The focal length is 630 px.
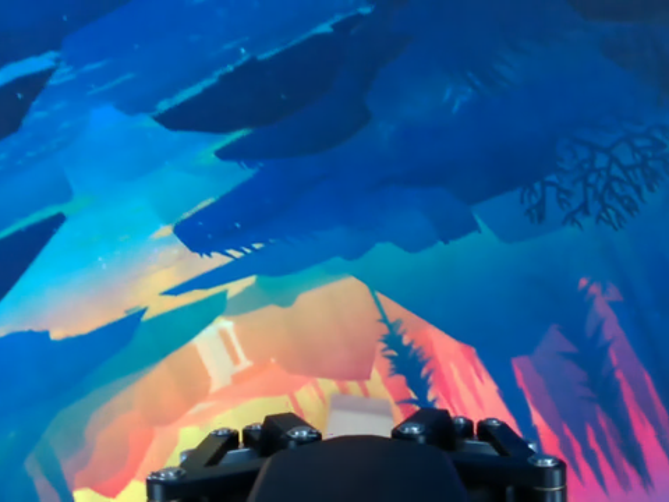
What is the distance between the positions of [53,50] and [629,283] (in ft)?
0.985

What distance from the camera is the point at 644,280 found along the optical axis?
30.7 cm

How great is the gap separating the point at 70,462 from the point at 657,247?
1.008ft

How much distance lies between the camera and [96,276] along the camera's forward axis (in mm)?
310

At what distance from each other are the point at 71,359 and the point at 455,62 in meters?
0.235

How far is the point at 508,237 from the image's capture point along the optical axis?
0.307 meters

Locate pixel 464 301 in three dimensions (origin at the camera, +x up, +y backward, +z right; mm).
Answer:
(-25, -309, 65)

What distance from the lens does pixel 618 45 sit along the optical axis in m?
0.303

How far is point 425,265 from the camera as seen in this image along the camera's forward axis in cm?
30.8

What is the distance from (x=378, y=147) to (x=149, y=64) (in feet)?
0.380

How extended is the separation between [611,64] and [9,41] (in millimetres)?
289

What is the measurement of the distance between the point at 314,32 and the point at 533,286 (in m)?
0.163

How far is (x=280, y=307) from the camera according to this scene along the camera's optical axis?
31.0 centimetres

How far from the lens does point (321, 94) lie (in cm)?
30.6

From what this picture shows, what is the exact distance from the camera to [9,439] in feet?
1.028

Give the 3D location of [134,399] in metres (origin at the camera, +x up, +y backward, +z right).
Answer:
(-0.073, -0.312, -0.098)

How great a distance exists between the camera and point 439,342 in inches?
12.19

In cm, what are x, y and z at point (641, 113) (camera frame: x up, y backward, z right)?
(6.7, -30.5, 15.0)
